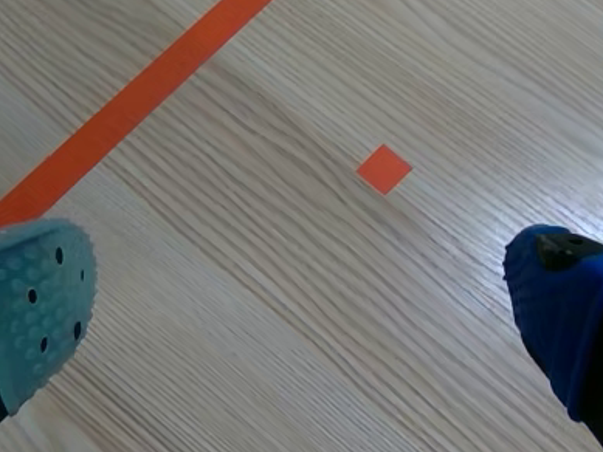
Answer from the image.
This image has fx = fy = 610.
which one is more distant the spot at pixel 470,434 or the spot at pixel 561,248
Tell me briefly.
My answer is the spot at pixel 470,434.
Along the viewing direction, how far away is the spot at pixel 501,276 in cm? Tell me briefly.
27.5 centimeters or so.
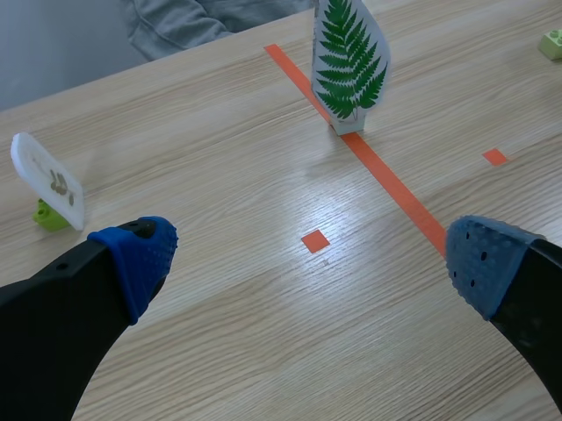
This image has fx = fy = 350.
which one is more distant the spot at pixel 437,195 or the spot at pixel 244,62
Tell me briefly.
My answer is the spot at pixel 244,62.
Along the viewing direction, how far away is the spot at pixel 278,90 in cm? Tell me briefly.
43.2 centimeters or so.
